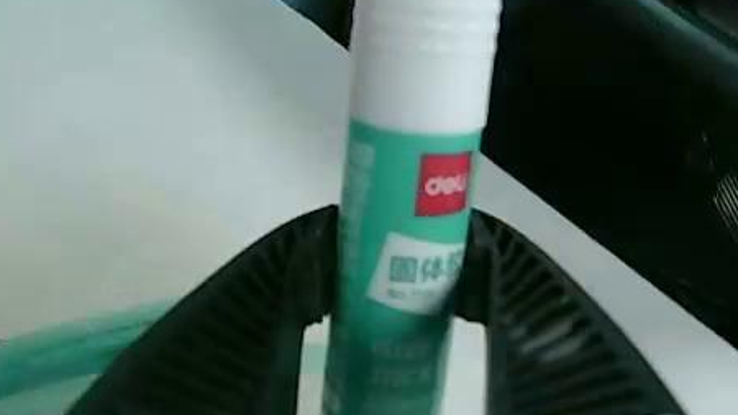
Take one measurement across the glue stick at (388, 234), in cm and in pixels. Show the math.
Actual size ~ 2.1 cm
Edges: (338, 228), (465, 244)
Size in the image = sqrt((465 - 338)**2 + (244 - 228)**2) = 128 px
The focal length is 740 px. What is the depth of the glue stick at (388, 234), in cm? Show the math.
Depth = focal length * actual size / size in the image = 740 * 2.1 / 128 = 12.1 cm
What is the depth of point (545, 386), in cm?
9.0
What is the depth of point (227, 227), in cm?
45.0
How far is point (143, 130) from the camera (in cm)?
48.2
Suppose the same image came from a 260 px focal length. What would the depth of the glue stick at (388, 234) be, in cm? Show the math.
Depth = focal length * actual size / size in the image = 260 * 2.1 / 128 = 4.3 cm
